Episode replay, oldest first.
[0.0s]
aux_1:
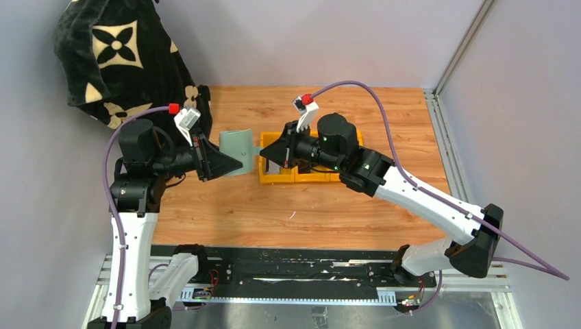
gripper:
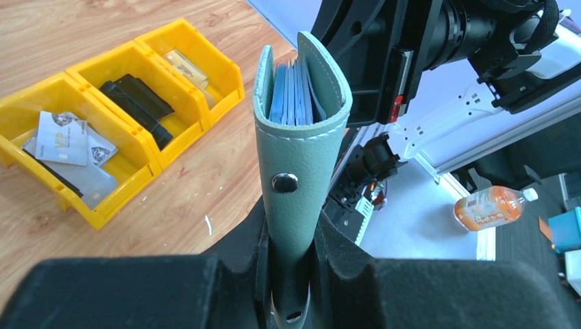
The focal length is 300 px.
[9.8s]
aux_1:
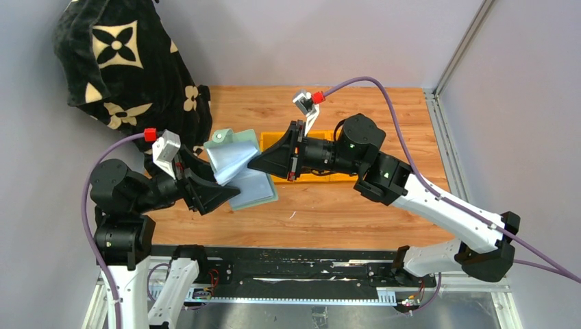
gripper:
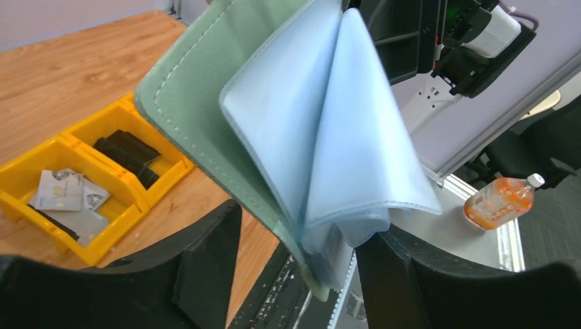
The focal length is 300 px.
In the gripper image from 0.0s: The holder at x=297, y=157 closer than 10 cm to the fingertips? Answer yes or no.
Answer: yes
